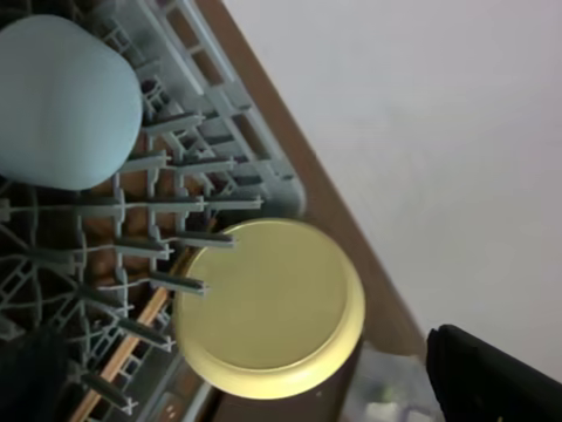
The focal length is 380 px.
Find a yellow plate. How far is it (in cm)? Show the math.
Pixel: (268, 334)
Endpoints: (176, 308), (364, 308)
Size in pixels = 364 - 176 = 188 px
Actual size ≈ 17.2 cm
Depth = focal length · actual size / size in pixels = 380 · 17.2 / 188 = 34.8 cm
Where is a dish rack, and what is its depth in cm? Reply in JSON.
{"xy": [24, 257], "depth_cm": 30.1}
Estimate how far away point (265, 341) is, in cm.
32.2
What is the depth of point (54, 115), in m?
0.238
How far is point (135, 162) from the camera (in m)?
0.329
